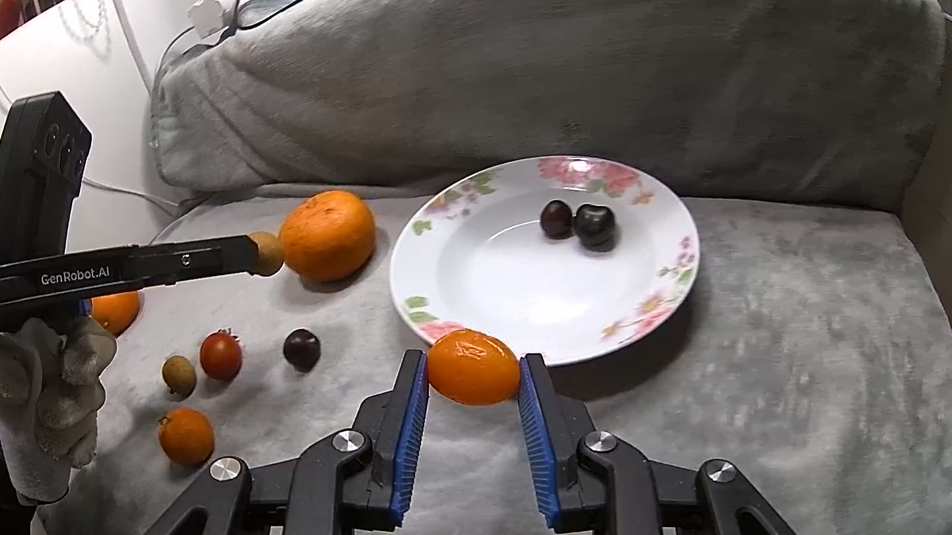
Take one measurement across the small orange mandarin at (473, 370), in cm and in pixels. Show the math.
True size: about 2.3 cm
Endpoints: (473, 330), (473, 405)
Apparent size = 405 - 330 = 75 px
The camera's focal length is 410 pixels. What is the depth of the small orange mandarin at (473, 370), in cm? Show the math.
Distance from the camera = focal length * true size / apparent size = 410 * 2.3 / 75 = 12.6 cm
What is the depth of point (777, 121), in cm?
20.8
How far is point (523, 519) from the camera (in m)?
0.142
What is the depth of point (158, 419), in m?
0.218
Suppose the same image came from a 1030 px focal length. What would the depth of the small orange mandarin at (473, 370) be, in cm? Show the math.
Distance from the camera = focal length * true size / apparent size = 1030 * 2.3 / 75 = 31.6 cm
